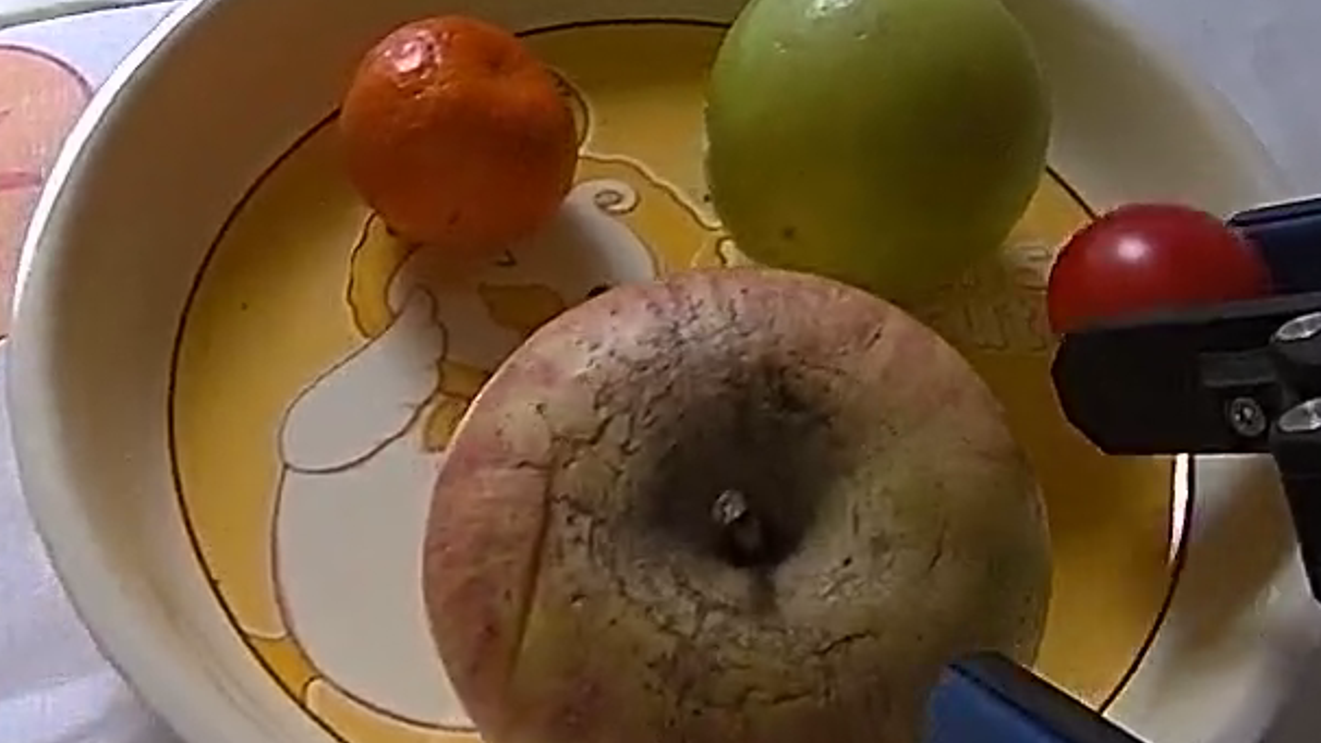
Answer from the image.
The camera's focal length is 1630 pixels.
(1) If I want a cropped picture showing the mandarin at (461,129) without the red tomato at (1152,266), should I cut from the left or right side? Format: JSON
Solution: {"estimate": "right"}
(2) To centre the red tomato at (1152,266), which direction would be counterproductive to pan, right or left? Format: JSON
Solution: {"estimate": "left"}
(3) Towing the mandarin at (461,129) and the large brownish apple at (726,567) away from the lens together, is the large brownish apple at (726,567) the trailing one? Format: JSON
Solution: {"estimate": "yes"}
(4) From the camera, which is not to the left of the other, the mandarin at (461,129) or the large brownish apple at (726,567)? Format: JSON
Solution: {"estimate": "the large brownish apple"}
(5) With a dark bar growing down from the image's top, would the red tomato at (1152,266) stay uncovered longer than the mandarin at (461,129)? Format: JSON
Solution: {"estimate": "yes"}
